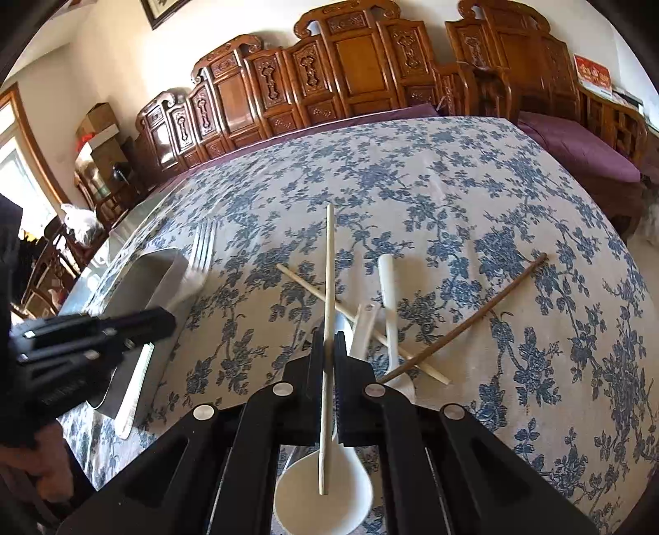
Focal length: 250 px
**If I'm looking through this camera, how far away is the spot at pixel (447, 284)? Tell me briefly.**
Looks like 0.188 meters.

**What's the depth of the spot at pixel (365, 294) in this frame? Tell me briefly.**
That's 0.206 meters.

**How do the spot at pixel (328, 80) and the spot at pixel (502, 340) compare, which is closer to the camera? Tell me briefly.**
Going with the spot at pixel (502, 340).

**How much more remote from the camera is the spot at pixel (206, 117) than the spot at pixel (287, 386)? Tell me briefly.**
1.103 meters more distance.

